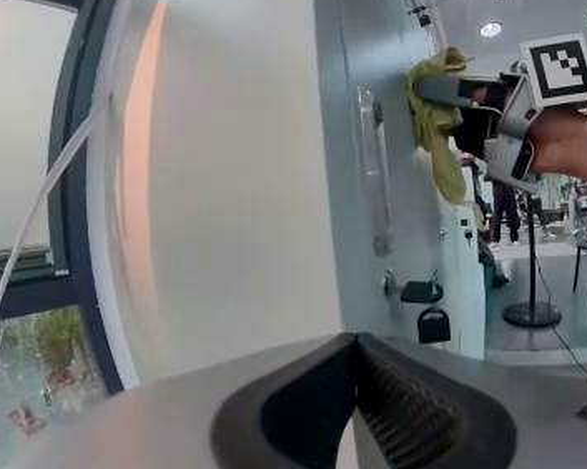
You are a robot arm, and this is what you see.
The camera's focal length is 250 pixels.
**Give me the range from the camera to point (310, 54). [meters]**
About 0.104 m.

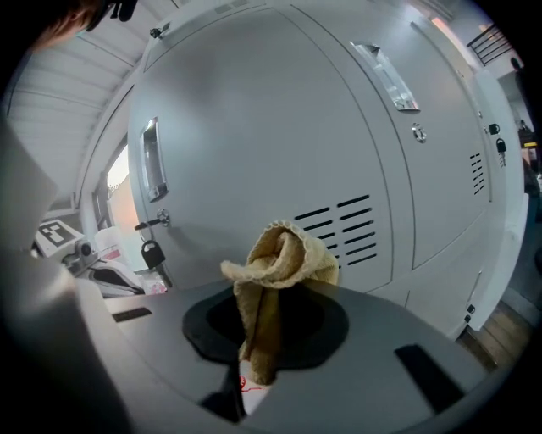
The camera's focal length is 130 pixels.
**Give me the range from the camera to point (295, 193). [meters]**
About 0.102 m.

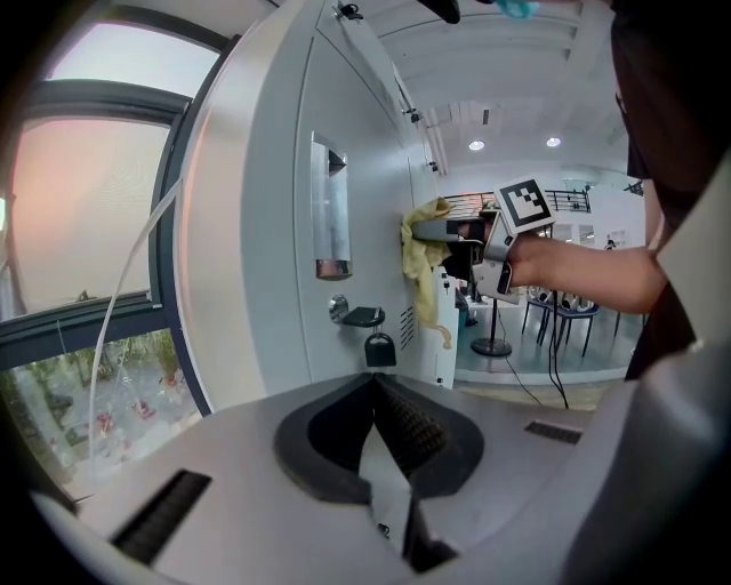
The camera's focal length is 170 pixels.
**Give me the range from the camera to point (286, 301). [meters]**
About 0.084 m.

